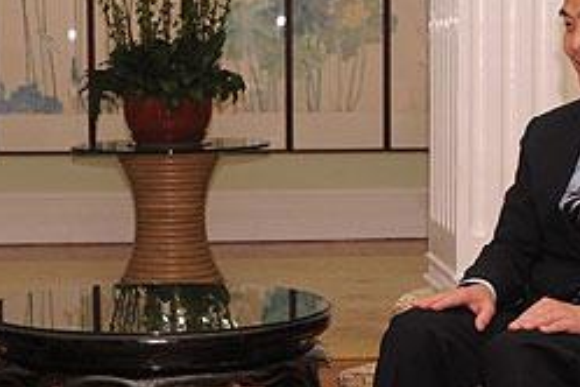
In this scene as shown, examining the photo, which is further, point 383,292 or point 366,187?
point 366,187

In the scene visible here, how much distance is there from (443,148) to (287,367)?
2.28 meters

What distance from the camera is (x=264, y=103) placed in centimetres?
1042

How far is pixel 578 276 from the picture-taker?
3.63 meters

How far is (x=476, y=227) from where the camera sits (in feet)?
18.4

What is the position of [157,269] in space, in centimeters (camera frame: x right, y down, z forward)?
(-50, 28, 695)

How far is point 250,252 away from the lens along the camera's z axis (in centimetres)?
992

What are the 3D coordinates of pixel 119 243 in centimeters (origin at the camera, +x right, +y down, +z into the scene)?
(-96, 28, 1039)

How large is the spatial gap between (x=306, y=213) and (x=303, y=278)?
1.84m

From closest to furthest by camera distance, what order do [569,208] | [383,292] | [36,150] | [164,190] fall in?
[569,208], [164,190], [383,292], [36,150]

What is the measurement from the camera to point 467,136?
557 centimetres

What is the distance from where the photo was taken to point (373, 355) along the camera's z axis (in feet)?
21.2

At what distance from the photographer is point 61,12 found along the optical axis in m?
10.3

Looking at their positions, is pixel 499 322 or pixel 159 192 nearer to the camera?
pixel 499 322

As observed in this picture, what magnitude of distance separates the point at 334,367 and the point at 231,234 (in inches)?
162

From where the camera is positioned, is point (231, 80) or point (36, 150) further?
point (36, 150)

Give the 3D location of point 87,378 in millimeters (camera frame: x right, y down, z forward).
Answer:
(-399, 365, 3631)

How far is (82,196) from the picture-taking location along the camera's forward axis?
34.1 feet

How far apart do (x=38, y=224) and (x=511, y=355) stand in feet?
24.1

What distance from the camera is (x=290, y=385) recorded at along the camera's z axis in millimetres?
3829

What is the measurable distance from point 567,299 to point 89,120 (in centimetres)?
696

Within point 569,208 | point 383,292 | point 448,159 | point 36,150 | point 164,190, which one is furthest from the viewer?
point 36,150

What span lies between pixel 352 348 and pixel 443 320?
10.4ft
